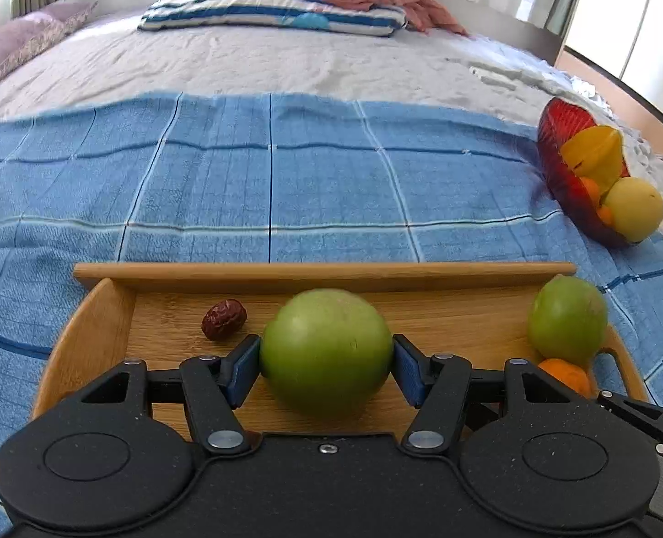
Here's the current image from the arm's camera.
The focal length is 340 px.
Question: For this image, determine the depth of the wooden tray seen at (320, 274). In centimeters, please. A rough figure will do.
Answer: 20cm

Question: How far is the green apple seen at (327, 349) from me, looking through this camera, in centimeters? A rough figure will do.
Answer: 12cm

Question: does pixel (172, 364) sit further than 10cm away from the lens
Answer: yes

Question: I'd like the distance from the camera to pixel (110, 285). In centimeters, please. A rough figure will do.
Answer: 17cm

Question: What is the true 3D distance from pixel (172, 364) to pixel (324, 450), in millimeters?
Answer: 138mm

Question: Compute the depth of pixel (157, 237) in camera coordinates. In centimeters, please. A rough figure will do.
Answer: 22cm

